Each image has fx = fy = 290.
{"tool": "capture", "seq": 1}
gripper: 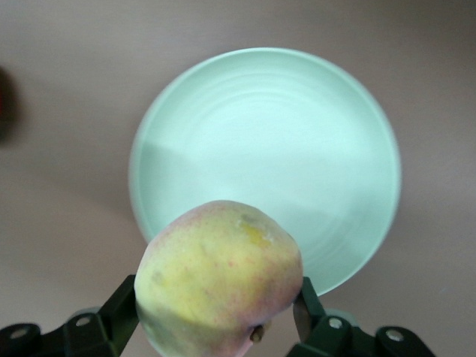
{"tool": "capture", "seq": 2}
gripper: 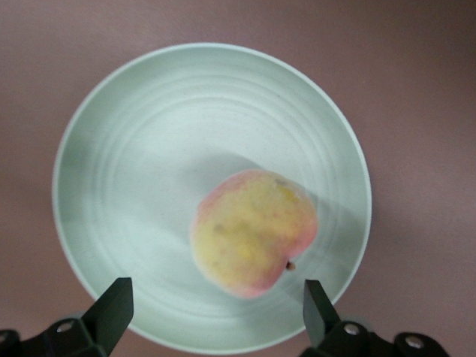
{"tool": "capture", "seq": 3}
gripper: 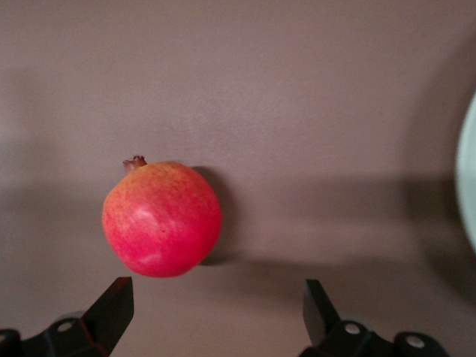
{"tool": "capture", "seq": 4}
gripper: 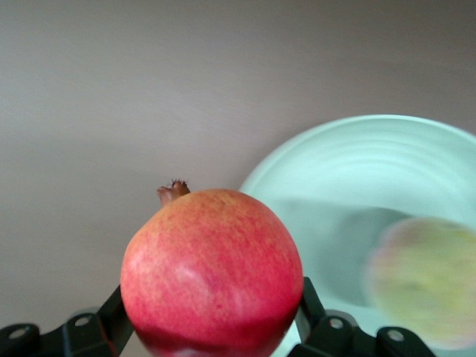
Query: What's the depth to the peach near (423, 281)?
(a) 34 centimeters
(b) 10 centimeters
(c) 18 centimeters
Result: c
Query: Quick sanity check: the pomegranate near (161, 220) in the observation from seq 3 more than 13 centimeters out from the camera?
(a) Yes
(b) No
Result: a
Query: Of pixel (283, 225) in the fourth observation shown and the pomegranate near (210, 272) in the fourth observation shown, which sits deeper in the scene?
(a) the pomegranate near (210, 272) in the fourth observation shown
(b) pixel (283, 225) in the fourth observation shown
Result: b
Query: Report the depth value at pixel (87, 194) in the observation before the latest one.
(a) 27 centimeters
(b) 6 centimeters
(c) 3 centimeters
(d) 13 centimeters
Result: a
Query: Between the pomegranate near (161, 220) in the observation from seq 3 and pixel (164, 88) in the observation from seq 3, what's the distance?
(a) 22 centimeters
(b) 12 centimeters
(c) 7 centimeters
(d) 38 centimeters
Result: b
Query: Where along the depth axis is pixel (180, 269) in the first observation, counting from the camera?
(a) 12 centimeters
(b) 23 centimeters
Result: a
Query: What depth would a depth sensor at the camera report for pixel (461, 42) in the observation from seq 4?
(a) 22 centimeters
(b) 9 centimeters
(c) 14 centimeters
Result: a
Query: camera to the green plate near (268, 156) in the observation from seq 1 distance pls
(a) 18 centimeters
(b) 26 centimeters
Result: b
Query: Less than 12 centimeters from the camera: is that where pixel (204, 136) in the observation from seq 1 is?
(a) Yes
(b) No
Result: b
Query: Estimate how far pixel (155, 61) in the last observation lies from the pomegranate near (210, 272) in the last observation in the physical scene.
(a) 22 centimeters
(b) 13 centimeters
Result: a
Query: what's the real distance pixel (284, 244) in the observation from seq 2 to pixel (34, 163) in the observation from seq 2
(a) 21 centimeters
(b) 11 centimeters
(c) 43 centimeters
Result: a
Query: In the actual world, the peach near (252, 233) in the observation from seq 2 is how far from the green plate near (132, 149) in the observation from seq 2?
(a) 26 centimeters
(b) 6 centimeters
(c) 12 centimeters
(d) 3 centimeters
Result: c
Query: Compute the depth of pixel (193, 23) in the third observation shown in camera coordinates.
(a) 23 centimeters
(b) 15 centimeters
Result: a
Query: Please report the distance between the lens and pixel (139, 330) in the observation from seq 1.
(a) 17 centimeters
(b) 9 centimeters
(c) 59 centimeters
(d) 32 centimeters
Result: d
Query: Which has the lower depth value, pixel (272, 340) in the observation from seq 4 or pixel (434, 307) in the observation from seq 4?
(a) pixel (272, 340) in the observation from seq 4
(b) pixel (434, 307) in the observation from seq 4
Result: a
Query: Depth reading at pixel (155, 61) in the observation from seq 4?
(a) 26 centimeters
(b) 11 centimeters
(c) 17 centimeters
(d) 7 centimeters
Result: a
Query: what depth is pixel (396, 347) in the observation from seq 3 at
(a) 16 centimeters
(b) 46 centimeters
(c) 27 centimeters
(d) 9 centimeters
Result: d
